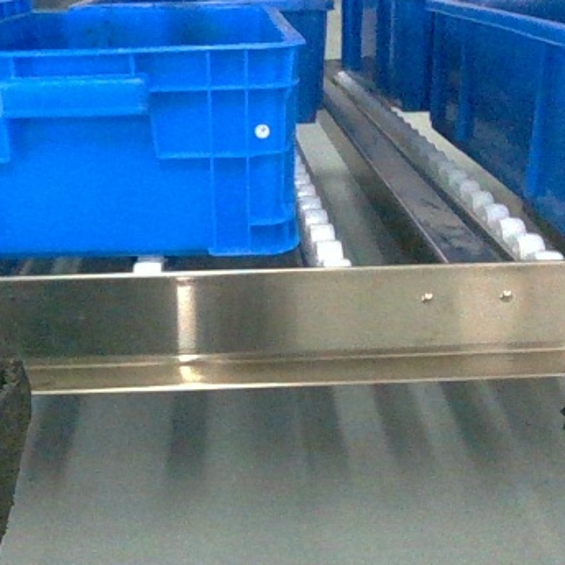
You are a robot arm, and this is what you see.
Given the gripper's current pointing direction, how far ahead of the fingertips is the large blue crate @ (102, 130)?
approximately 364 millimeters
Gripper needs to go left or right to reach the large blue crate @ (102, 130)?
left
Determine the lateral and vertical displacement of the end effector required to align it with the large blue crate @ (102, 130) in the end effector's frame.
left 105 millimeters, down 102 millimeters
